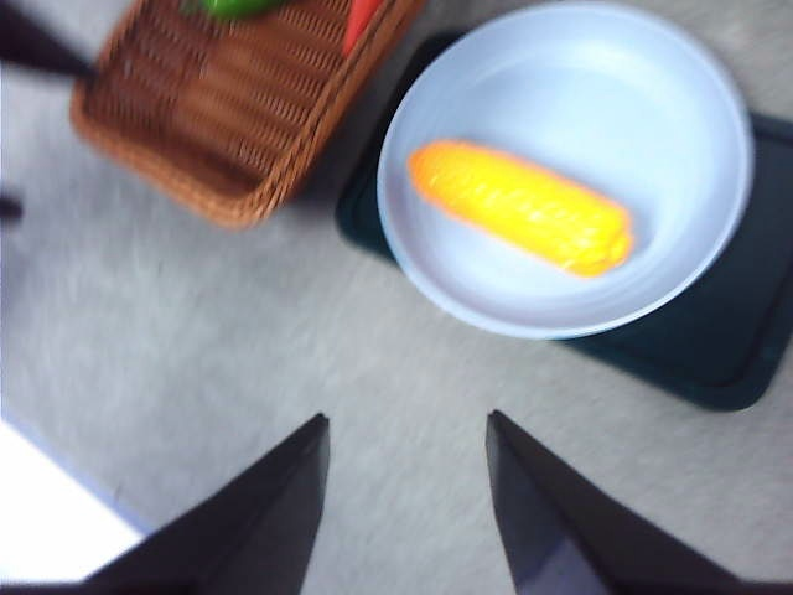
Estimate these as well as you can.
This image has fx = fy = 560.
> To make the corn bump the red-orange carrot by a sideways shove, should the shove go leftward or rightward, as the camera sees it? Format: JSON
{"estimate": "leftward"}
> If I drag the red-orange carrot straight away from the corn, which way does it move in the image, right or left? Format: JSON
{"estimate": "left"}
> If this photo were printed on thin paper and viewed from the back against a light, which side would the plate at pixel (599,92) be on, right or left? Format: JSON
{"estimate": "left"}
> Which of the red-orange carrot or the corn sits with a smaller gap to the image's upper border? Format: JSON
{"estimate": "the red-orange carrot"}
